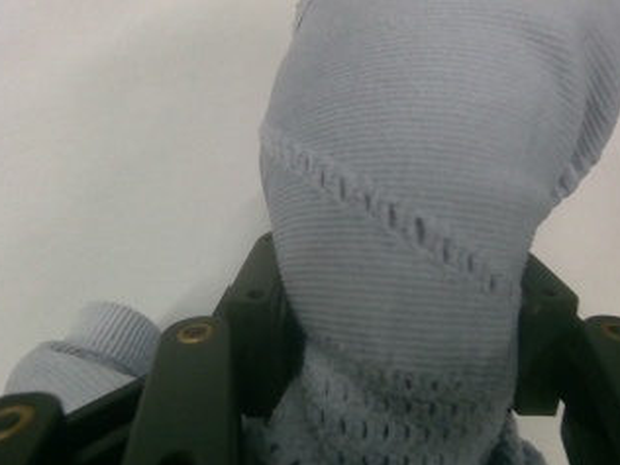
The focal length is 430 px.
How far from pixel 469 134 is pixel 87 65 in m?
0.171

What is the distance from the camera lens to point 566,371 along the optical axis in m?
0.071

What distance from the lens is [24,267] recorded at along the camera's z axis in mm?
156

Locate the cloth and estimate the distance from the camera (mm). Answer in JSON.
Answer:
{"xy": [416, 195], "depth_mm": 66}

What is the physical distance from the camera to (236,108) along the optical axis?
7.42 inches

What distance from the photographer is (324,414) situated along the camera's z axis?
0.075 metres

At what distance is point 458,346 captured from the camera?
0.222 ft

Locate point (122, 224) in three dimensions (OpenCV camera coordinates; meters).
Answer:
(-0.070, -0.003, 0.167)

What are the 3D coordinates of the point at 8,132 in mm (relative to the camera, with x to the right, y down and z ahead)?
(-112, -37, 167)

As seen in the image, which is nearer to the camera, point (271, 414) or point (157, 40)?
point (271, 414)

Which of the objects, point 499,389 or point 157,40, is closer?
point 499,389

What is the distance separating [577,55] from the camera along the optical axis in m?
0.067

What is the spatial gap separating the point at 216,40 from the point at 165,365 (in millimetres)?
169

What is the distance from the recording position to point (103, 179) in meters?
0.169

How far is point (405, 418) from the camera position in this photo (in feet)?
0.230

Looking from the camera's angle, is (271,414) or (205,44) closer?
(271,414)

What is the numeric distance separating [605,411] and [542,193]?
0.114ft

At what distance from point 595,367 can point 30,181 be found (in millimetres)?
183
